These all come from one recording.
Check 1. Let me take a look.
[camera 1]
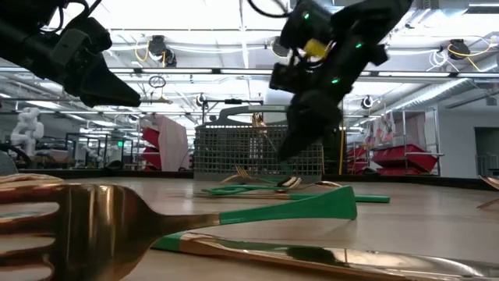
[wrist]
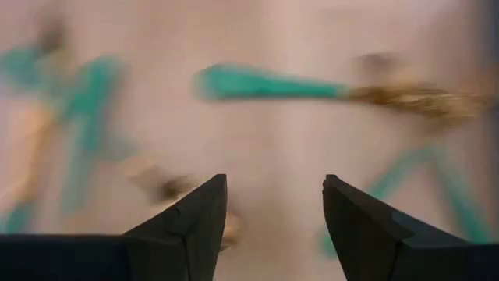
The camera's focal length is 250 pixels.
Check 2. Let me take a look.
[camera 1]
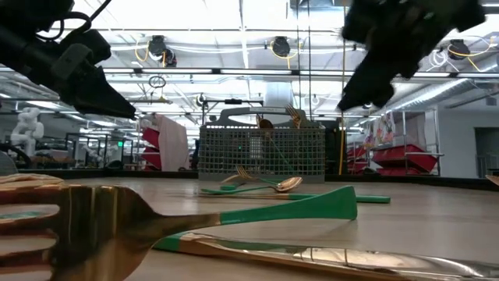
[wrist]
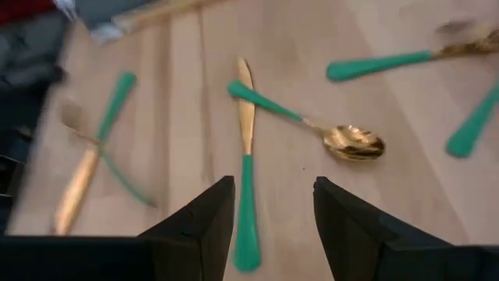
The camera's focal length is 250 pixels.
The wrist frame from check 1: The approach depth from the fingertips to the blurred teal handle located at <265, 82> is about 2.9 inches.
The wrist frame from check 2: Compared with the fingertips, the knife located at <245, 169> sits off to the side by 0.6 inches left.
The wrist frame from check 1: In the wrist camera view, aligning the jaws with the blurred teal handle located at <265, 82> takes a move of 0.0 inches left and 1.3 inches up.
